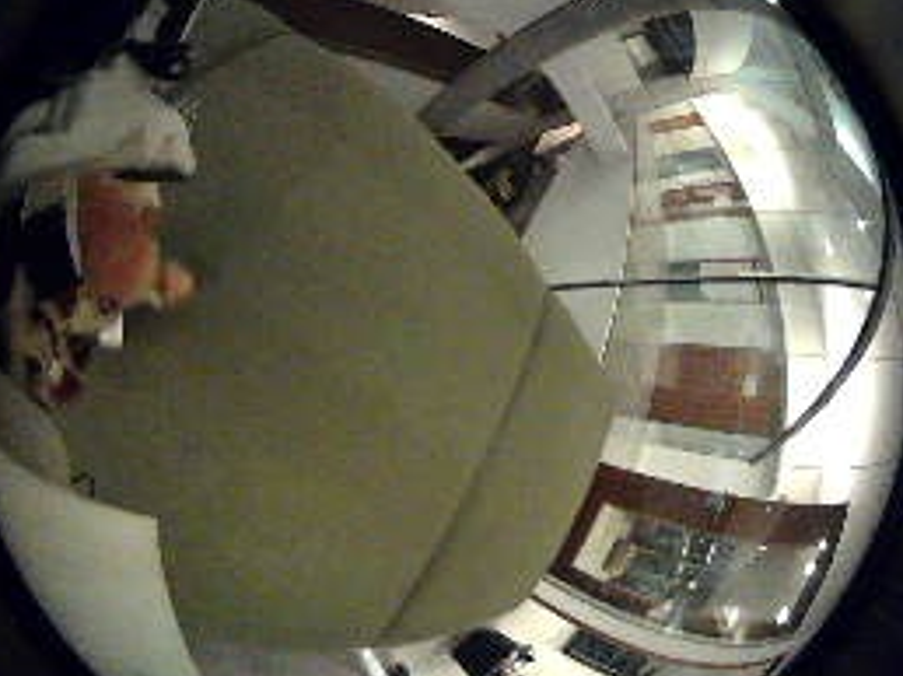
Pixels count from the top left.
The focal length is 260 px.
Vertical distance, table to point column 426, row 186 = 0 mm
